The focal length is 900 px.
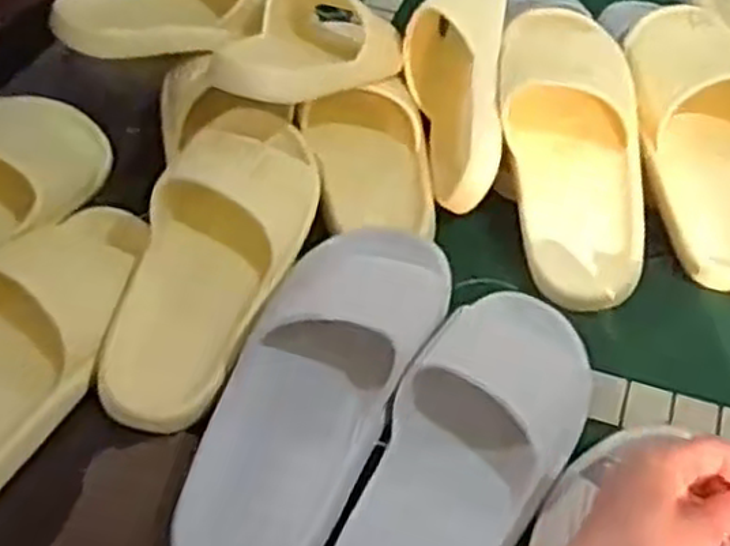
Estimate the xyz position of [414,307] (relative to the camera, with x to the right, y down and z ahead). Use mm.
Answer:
(34, 23, 607)

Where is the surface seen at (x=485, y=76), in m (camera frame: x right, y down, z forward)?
(0.094, -0.153, 0.697)

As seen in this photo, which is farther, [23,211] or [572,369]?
[23,211]

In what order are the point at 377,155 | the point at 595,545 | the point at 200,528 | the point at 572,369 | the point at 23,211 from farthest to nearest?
1. the point at 377,155
2. the point at 23,211
3. the point at 572,369
4. the point at 200,528
5. the point at 595,545

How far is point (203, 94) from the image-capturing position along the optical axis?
724 mm

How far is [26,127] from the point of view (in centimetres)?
67.6

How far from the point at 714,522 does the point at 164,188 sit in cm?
40.1

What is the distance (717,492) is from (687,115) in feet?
1.078

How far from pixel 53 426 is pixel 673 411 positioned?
15.87 inches

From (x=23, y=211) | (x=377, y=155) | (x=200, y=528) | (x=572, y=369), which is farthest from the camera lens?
(x=377, y=155)

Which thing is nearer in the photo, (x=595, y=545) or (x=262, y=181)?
(x=595, y=545)

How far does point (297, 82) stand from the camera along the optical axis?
670mm

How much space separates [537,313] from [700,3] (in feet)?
1.282

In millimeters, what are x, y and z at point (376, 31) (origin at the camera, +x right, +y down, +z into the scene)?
(9, -193, 720)

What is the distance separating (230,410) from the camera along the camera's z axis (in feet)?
1.846

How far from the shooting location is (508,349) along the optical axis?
54.0 cm

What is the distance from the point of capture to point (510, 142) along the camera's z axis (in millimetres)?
680

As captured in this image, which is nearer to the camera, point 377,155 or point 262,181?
point 262,181

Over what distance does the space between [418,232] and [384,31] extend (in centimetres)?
17.4

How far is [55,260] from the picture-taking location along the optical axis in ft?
2.215

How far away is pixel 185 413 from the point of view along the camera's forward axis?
0.586 meters

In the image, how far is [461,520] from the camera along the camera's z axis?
0.527 m

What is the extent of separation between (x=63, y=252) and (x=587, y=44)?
445 millimetres
